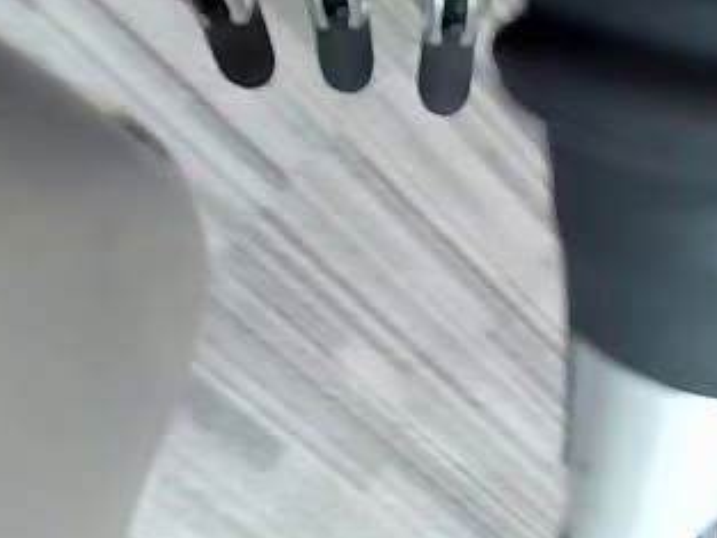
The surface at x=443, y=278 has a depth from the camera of 0.620 metres.
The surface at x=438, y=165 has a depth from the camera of 0.623 metres.
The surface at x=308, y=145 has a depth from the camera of 0.584 metres.
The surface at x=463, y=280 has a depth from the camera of 0.627 metres.
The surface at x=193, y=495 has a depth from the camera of 0.542 metres.
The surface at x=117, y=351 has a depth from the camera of 0.136 metres.
